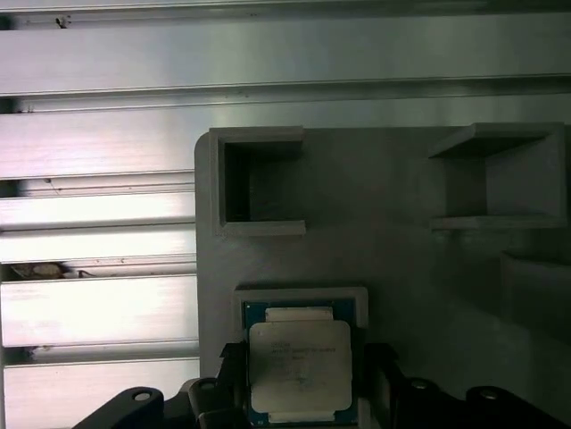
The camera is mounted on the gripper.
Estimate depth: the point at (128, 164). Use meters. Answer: 0.167 meters or so.
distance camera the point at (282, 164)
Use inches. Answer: Somewhere near 6.4 inches.
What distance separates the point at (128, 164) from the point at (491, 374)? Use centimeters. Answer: approx 19.7 centimeters
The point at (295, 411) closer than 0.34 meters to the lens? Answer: yes
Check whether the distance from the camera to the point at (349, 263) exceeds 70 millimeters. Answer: yes
